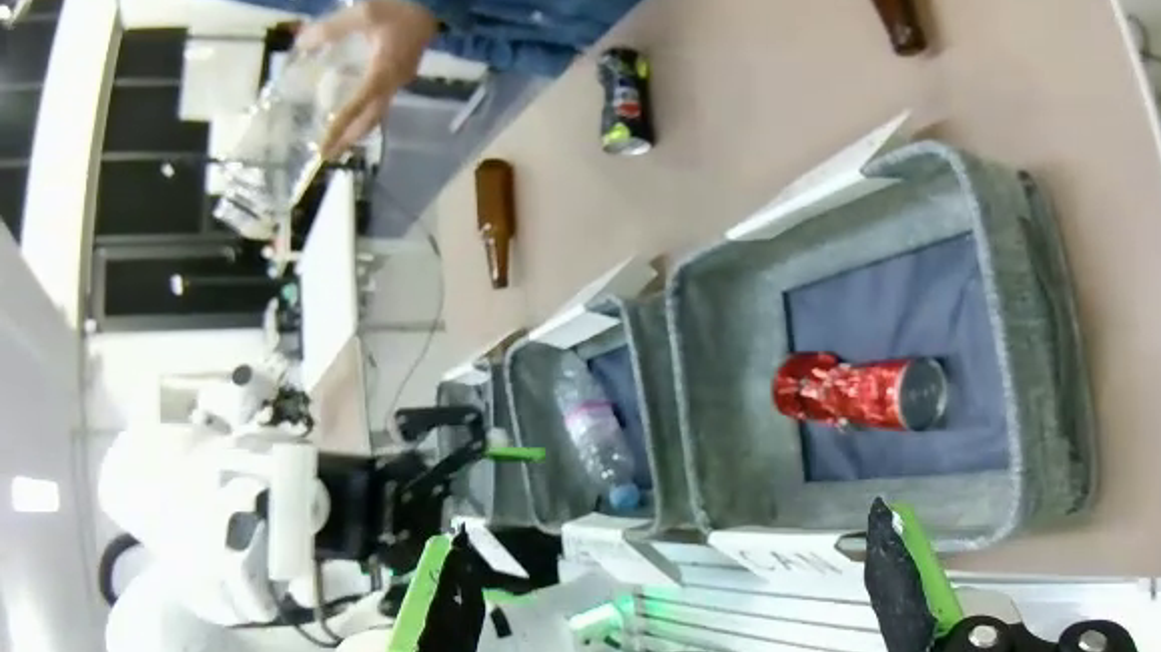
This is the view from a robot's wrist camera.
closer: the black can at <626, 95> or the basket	The basket.
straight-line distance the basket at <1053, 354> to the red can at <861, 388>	5.8 inches.
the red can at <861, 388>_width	1.7 inches.
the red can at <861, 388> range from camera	19.1 inches.
